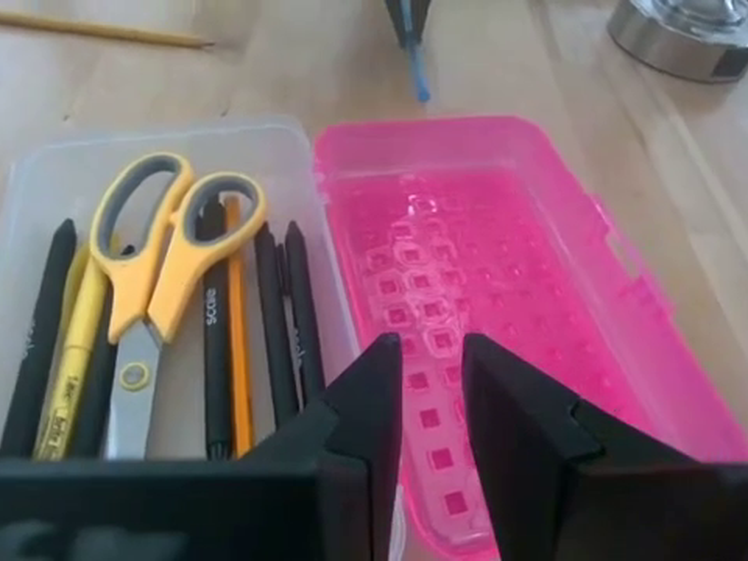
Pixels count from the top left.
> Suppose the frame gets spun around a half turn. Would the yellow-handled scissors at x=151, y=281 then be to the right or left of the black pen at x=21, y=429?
left
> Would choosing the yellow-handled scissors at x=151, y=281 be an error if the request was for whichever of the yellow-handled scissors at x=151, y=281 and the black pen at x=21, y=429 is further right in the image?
no
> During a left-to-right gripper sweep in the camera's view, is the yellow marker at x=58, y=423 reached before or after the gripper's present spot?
before
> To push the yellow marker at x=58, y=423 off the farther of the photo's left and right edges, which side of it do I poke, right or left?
left
